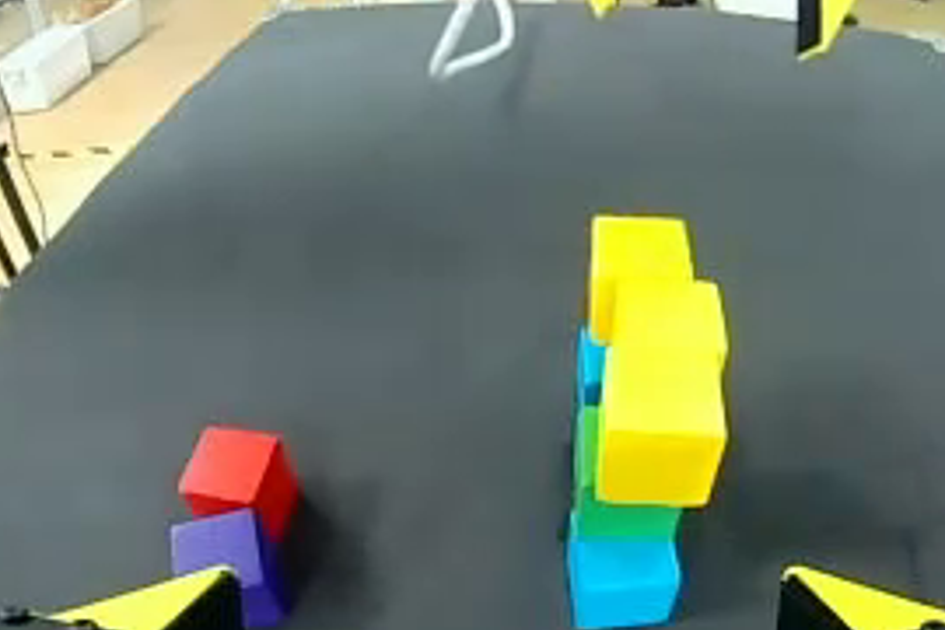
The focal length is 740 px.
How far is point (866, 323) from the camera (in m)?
0.332
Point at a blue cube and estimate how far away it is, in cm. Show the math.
Position in the image: (621, 575)
Opposite edges: (568, 574), (677, 574)
Apparent span = 677 - 568 = 109 px
Actual span ~ 3.2 cm
Depth = focal length * actual span / apparent span = 740 * 3.2 / 109 = 21.7 cm
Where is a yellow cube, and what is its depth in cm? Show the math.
Position in the image: (659, 400)
Opposite edges: (657, 503), (669, 353)
Apparent span = sqrt((669 - 657)**2 + (503 - 353)**2) = 150 px
Actual span ~ 3.9 cm
Depth = focal length * actual span / apparent span = 740 * 3.9 / 150 = 19.2 cm
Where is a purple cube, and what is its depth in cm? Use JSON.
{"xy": [222, 540], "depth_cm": 21.4}
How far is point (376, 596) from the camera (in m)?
0.234
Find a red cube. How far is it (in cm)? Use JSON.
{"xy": [239, 470], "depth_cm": 23.6}
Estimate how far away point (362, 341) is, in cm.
32.6
